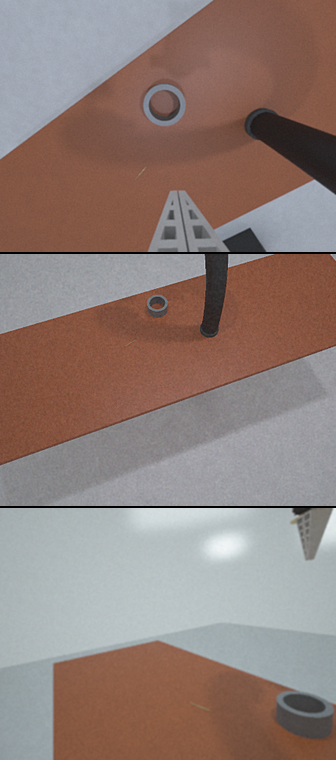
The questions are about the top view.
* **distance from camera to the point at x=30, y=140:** 448 millimetres
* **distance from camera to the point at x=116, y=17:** 1099 millimetres
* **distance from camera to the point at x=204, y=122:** 446 millimetres
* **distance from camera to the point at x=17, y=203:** 513 millimetres
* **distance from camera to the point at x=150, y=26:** 1120 millimetres
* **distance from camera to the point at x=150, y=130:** 449 millimetres
